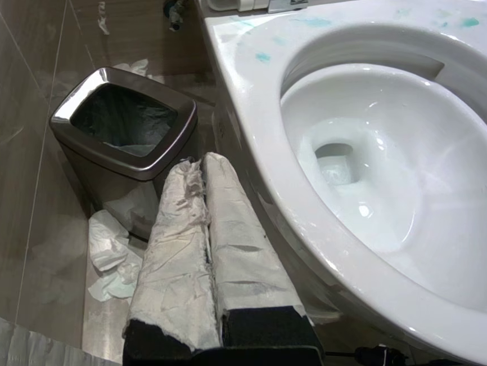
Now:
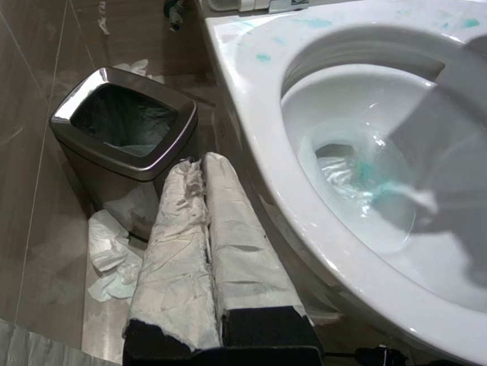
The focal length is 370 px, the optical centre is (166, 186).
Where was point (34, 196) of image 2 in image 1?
[34, 196]
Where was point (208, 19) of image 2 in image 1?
[207, 19]
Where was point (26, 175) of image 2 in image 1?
[26, 175]
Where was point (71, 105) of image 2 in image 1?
[71, 105]
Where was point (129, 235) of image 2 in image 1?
[129, 235]
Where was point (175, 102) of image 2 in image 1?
[175, 101]
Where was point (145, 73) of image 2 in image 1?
[145, 73]
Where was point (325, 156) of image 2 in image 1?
[325, 155]
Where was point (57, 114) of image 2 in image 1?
[57, 114]
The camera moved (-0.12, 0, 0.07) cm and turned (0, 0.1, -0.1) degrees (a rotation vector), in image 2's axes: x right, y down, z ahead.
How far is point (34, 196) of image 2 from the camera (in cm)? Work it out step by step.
Match in image 1: (34, 196)
Lens distortion: small
Corrected for the turn = (34, 196) rotated by (0, -0.1, 0.1) degrees = (33, 196)
Disparity in x = 33 - 34 = -1 px, too small to triangulate
Depth by eye ~ 58.9 cm
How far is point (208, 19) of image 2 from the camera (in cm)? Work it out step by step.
Match in image 1: (207, 19)
Lens distortion: small
Corrected for the turn = (207, 19) rotated by (0, -0.1, 0.1) degrees = (207, 19)
Disparity in x = 207 - 208 = -1 px, too small to triangulate
Depth by eye ~ 53.0 cm
